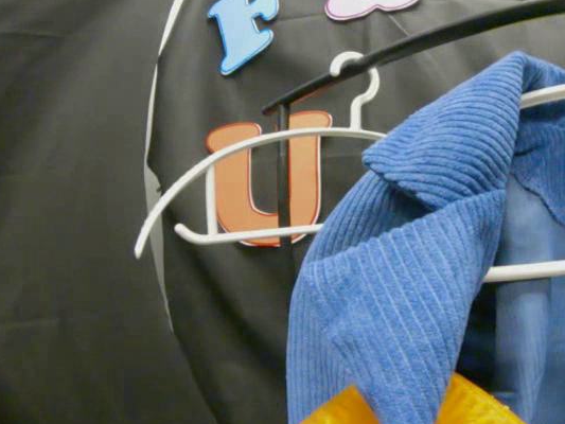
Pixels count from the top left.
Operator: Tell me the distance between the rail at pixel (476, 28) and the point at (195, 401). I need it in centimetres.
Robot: I'd say 100.7 cm.
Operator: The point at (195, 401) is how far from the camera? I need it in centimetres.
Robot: I'd estimate 77.0 cm.
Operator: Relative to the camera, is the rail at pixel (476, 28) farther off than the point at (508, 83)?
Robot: Yes
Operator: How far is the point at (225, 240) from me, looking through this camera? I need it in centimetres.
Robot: Close to 24.2 cm.
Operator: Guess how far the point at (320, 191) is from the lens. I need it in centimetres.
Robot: The camera is 63.1 cm from the point at (320, 191).
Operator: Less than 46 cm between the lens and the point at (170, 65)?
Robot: No
